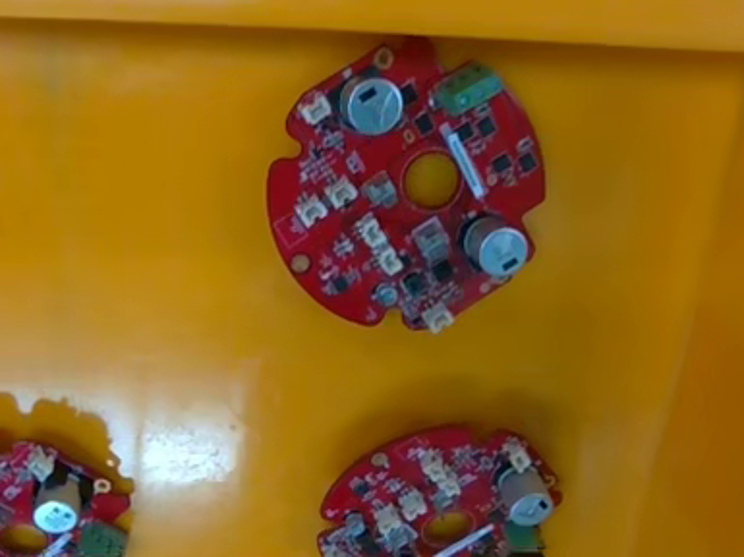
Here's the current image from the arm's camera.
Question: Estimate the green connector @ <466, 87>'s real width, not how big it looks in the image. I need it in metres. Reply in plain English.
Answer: A grasp on the green connector @ <466, 87> requires a jaw opening of about 0.018 metres.

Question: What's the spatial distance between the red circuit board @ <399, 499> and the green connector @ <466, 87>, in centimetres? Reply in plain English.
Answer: The real-world distance between the red circuit board @ <399, 499> and the green connector @ <466, 87> is approximately 15.3 centimetres.

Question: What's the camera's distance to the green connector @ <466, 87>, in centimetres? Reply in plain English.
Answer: From the viewpoint of this photo, the green connector @ <466, 87> is 22.6 centimetres away.

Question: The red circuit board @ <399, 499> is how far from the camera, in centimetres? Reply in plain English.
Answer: In this image, the depth of the red circuit board @ <399, 499> is roughly 28.1 centimetres.

